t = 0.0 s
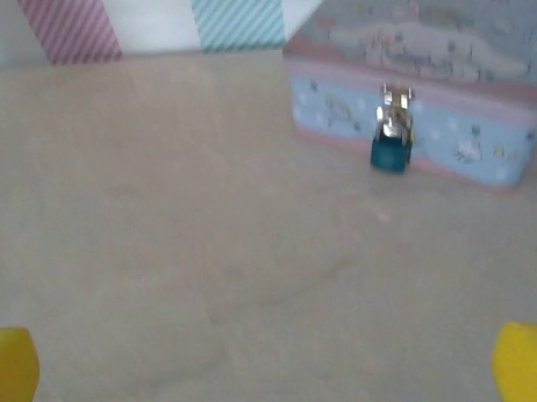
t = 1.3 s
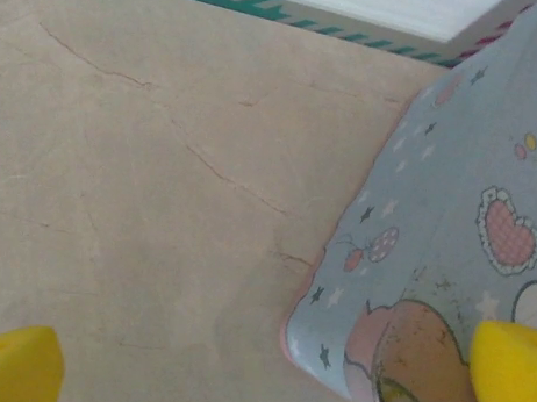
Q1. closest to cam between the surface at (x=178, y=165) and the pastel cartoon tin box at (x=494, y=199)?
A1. That's the pastel cartoon tin box at (x=494, y=199).

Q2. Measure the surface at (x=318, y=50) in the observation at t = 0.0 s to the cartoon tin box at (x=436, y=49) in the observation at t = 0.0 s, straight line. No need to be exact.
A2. Around 0.08 meters, point to point.

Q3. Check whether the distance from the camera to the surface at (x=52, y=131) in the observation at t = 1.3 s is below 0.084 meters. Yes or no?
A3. No.

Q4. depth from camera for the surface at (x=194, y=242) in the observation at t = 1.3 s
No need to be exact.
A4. Maybe 0.16 meters.

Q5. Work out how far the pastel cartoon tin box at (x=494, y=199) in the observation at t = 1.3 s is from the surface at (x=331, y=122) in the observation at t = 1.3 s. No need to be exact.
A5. The distance is about 0.08 meters.

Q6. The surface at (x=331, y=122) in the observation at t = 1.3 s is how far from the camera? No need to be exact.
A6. The camera is 0.18 meters from the surface at (x=331, y=122) in the observation at t = 1.3 s.

